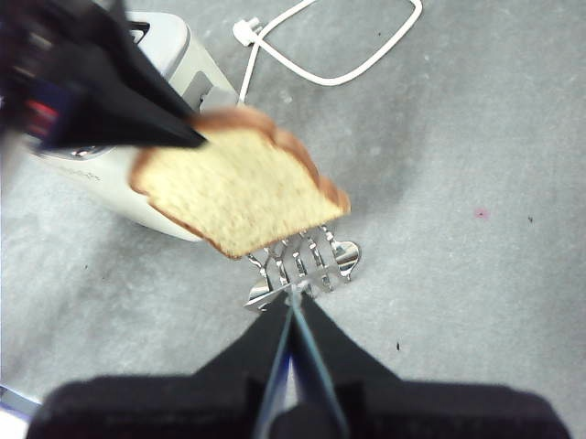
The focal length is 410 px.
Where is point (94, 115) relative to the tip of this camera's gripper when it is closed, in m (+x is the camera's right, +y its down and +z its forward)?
(-0.096, -0.074, 0.060)

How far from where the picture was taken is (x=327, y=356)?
8.8cm

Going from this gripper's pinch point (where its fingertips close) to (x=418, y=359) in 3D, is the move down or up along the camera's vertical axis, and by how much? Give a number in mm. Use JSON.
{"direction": "down", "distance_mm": 85}

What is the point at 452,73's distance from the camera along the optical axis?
1.437 feet

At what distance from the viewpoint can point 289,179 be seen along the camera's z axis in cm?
25.1

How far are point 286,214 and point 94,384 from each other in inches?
8.49

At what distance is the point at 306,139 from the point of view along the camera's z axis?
474 mm

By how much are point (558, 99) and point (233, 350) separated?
406 millimetres

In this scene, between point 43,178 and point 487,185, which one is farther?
point 43,178

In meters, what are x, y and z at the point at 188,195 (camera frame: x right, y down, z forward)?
(-0.069, -0.014, 0.252)

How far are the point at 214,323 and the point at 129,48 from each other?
0.28 m

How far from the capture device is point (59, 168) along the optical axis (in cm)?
37.0

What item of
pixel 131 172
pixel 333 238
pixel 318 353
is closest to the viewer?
pixel 318 353

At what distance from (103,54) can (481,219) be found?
0.998 ft

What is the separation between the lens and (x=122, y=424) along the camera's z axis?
5.3cm

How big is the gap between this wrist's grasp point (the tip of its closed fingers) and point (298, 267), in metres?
0.27

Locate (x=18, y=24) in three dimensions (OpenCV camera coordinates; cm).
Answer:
(-12.1, -8.4, 17.7)

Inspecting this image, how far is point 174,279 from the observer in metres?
0.45

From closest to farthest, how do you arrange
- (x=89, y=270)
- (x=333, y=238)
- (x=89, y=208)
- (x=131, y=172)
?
(x=131, y=172) → (x=333, y=238) → (x=89, y=270) → (x=89, y=208)

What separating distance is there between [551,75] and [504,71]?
4.3 centimetres

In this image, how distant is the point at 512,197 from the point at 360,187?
136 mm

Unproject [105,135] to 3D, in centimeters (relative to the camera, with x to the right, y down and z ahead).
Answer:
(-9.5, -4.0, 20.2)

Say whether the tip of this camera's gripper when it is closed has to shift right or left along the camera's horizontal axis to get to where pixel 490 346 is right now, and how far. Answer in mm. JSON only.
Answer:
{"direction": "right", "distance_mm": 142}

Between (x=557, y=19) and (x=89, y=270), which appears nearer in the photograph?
(x=557, y=19)

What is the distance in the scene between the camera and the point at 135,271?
48.0 centimetres

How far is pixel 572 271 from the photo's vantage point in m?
0.31
